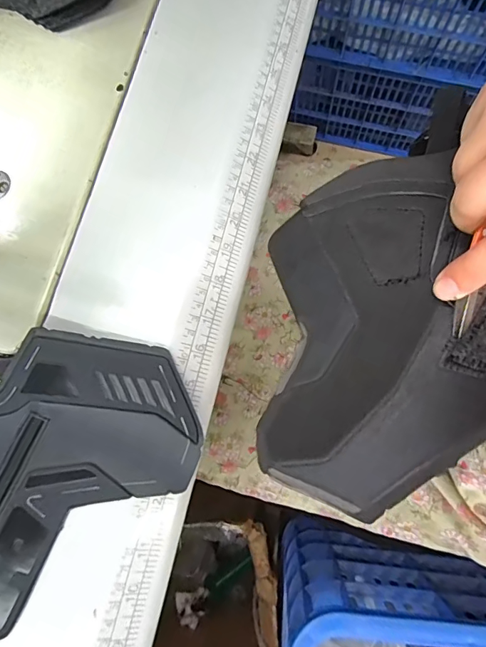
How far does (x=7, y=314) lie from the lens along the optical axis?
30.9cm

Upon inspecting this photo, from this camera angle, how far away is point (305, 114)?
988 millimetres

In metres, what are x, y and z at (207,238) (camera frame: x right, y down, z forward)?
(-0.025, -0.062, 0.312)

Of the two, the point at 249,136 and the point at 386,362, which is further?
the point at 249,136

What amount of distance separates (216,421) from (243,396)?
3.8cm

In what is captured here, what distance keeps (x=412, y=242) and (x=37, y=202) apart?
0.863ft

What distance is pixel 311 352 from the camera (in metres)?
0.26

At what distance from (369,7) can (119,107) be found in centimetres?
57.5

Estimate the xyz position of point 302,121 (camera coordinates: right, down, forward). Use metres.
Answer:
(0.144, -0.490, 1.009)

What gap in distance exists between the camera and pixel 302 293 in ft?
0.88

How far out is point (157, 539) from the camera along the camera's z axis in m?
0.30

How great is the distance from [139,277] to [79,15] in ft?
0.73

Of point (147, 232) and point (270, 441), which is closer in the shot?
point (270, 441)

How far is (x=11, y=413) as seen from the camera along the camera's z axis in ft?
0.98

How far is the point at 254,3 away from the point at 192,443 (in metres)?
0.34

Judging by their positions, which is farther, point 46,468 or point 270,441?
point 46,468

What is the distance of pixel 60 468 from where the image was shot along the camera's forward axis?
29.2 cm

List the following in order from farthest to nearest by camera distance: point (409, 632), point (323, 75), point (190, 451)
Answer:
point (323, 75) > point (409, 632) > point (190, 451)

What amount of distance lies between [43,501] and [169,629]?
26.46 inches

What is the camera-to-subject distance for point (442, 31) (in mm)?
674

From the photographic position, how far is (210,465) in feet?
1.57

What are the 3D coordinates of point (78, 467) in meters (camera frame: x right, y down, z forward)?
(-0.103, 0.089, 0.291)

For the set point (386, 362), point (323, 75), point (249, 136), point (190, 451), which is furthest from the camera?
point (323, 75)
